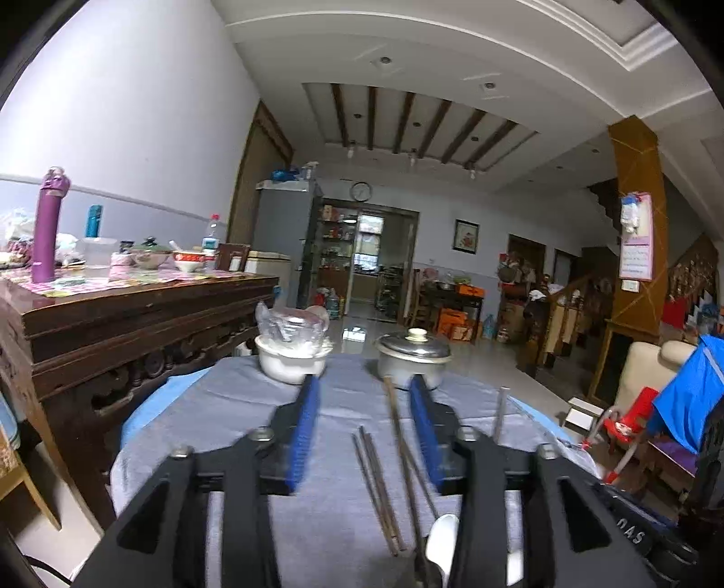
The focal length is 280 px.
[request] At what distance from the camera does point (500, 358) appear, in meters? Round it.
[reply] 3.4 meters
[request] When you look at this photo, can you tell me which of the two, point (363, 362) or point (173, 221), is positioned farther away from the camera that took it?
[reply] point (173, 221)
[request] Along the viewing direction, how far away is point (502, 185), in meters? Round it.
[reply] 4.1 meters
[request] How far does the camera sit from point (451, 311), in meters? Round it.
[reply] 4.4 meters
[request] dist point (451, 311) to point (550, 390), in meters? Round it.
[reply] 2.3 meters
[request] Which of point (486, 273) or point (550, 390) is the shorter distance from the camera?
[reply] point (550, 390)
